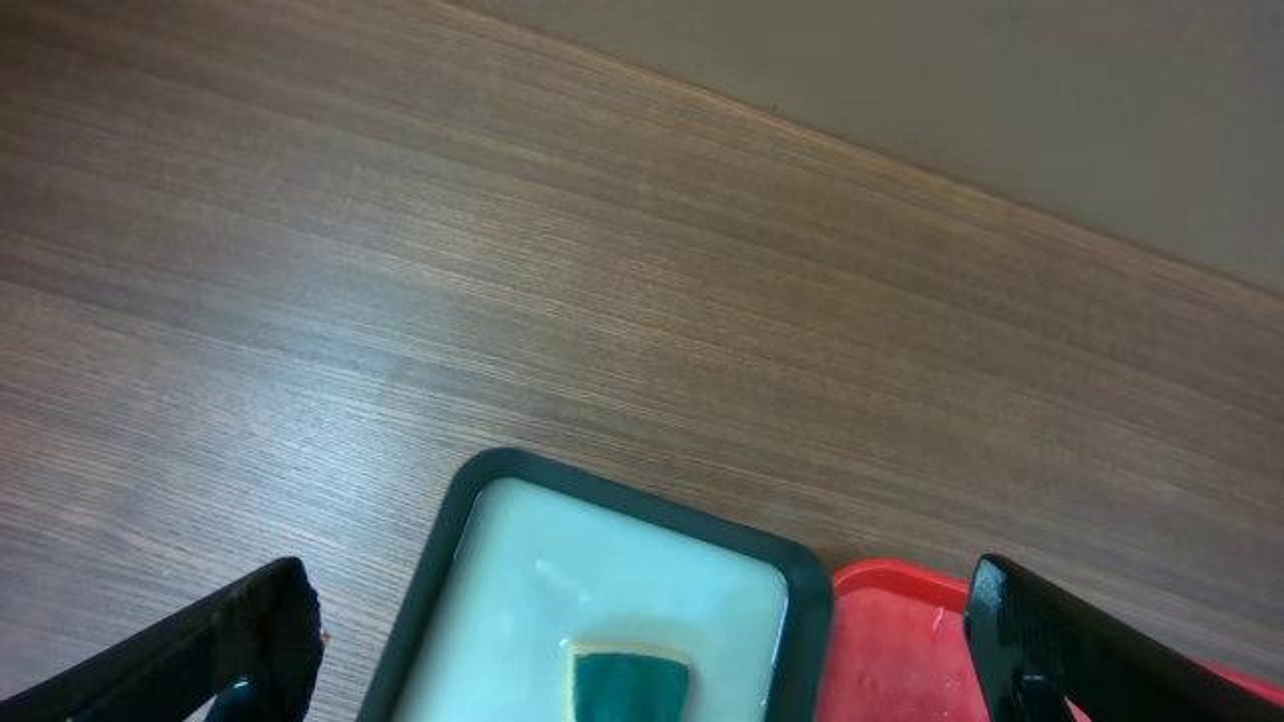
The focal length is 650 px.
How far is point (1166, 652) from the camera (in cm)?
6.6
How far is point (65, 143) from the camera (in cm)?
37.3
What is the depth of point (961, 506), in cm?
37.0
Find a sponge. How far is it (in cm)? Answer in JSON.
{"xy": [630, 678], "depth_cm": 28.9}
